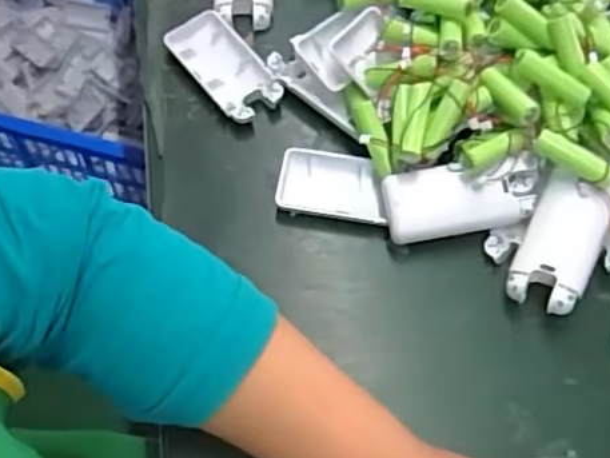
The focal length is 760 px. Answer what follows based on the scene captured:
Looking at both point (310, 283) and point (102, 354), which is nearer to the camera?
point (102, 354)

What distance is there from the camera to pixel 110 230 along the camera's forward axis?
376 mm

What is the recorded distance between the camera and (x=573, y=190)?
0.474 metres

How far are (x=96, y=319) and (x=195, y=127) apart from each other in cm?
22.2

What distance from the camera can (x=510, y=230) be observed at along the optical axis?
49.9 cm

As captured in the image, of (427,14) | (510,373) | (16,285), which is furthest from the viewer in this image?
(427,14)

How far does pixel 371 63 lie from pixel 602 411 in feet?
0.875

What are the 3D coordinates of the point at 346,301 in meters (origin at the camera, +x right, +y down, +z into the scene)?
(0.027, 0.047, 0.488)

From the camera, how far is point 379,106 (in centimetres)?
52.1

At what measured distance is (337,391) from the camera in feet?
1.270

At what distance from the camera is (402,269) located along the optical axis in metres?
0.501

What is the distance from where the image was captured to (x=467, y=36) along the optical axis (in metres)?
0.519

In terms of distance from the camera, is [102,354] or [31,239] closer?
[31,239]

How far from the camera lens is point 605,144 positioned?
47.1 cm

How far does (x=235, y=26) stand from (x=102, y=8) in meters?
0.981

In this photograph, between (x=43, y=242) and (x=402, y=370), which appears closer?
(x=43, y=242)

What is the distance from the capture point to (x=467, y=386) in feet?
1.510

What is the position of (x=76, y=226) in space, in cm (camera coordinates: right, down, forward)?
(-10.9, -0.1, 36.6)

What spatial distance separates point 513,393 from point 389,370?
0.076m

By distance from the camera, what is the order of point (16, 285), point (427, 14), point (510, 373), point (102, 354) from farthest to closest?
point (427, 14)
point (510, 373)
point (102, 354)
point (16, 285)

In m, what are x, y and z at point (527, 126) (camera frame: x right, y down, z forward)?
(0.140, -0.063, 0.486)

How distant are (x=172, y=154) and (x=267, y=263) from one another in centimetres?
11.6

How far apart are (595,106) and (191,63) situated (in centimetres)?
28.4
